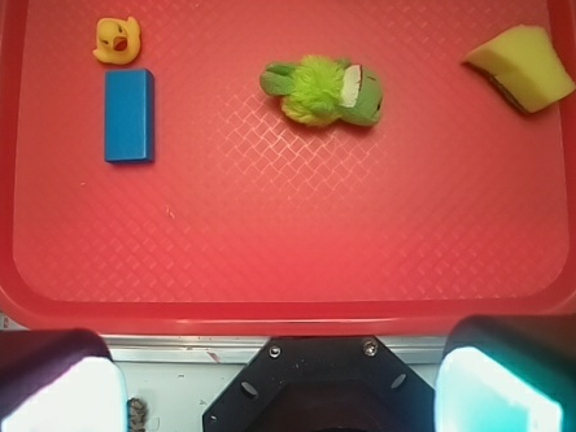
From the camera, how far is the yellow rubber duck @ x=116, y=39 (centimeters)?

27.2 cm

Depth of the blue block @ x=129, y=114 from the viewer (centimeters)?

27.8 cm

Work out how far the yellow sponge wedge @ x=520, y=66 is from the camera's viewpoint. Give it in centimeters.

26.0 cm

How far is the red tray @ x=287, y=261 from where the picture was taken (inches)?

11.2 in

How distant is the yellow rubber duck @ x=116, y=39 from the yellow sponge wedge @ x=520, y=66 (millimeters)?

259 mm

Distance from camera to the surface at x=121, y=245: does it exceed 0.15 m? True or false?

True

